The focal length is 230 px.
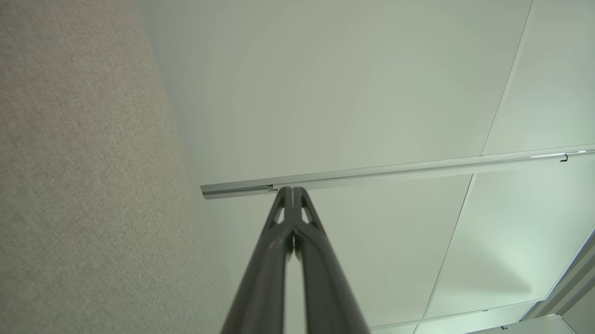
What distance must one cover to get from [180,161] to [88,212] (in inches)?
7.63

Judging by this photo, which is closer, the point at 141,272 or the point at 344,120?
the point at 141,272

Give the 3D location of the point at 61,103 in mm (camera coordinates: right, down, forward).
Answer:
(-179, -57, 163)

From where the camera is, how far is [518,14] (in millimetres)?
579

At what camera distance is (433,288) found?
1191 mm

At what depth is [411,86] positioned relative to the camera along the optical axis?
681mm

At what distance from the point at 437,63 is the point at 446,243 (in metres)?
0.788

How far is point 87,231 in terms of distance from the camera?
0.168 m

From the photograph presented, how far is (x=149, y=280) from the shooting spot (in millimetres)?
238

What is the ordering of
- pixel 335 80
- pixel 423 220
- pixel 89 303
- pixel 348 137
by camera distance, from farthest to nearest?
1. pixel 423 220
2. pixel 348 137
3. pixel 335 80
4. pixel 89 303

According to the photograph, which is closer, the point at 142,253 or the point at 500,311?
the point at 142,253

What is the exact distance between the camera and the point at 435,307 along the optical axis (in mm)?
1284

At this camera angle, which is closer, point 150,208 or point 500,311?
point 150,208

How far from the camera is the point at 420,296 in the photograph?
3.981 feet

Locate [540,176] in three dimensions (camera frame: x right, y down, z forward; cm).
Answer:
(98.6, -0.9, 87.1)

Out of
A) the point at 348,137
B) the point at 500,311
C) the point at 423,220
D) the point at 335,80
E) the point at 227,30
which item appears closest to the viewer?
the point at 227,30

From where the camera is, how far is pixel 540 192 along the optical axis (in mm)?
916

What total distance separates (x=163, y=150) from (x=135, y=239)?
13.4cm

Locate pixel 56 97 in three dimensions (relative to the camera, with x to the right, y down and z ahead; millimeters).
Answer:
(-180, -60, 159)

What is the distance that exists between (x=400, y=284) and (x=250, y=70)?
1.193m

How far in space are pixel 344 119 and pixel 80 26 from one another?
2.166 ft

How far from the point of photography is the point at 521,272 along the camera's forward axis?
1205 mm

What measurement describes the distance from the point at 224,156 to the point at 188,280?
47.9 centimetres
